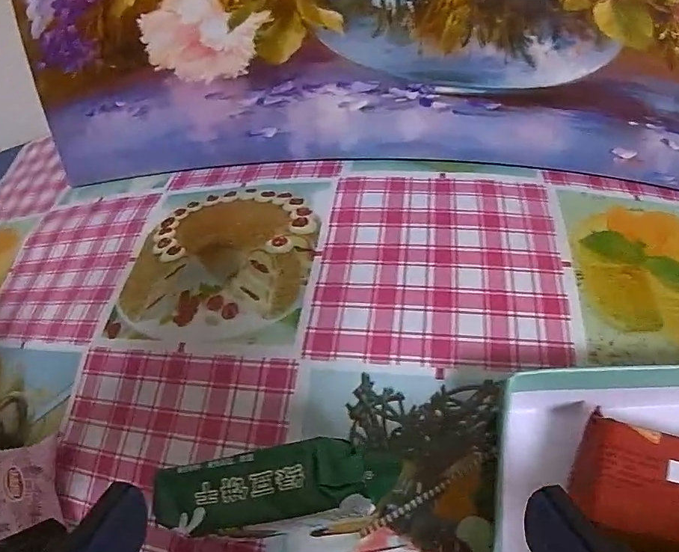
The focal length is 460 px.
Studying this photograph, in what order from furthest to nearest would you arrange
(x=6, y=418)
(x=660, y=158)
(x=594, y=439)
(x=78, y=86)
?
(x=78, y=86) > (x=660, y=158) > (x=6, y=418) > (x=594, y=439)

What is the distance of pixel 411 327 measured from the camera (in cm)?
20.3

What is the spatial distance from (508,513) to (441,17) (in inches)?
9.41

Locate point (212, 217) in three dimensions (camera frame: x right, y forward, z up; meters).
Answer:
(-0.077, 0.273, 0.037)

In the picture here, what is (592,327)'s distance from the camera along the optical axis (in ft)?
0.62

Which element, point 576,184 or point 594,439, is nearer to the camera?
point 594,439

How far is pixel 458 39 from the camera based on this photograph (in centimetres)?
22.4

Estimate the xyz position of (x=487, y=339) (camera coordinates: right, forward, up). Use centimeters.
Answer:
(6.5, 19.4, -2.6)

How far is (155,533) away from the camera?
0.524 ft

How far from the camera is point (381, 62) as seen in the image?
241 millimetres

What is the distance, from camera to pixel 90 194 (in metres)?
0.33

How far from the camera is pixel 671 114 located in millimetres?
210

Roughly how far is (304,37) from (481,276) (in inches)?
6.50

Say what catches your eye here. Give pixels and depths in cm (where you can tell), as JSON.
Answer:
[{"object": "green packet", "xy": [257, 491], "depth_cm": 12.9}, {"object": "tray", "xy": [504, 498]}]

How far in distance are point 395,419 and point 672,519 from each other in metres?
0.12

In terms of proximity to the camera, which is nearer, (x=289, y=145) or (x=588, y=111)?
(x=588, y=111)

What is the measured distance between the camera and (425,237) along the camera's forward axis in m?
0.24

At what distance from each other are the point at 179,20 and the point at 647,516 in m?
0.34
